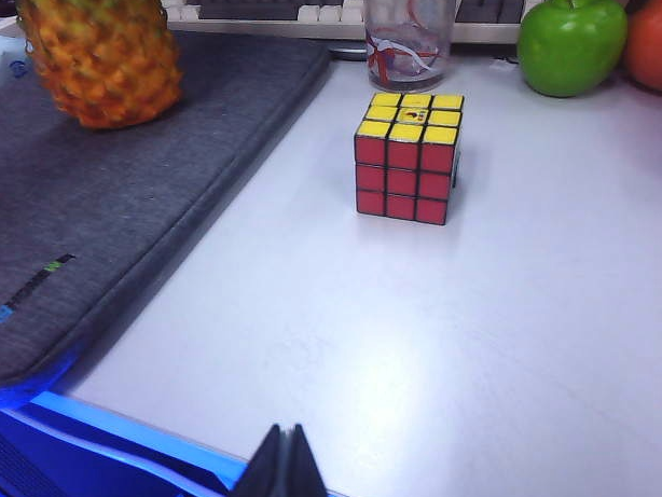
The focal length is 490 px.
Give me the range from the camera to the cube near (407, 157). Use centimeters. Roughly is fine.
28cm
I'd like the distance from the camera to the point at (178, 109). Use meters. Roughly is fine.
0.40m
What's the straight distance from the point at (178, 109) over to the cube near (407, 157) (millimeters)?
215mm
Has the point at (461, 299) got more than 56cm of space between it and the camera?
nope
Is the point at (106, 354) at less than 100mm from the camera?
nope
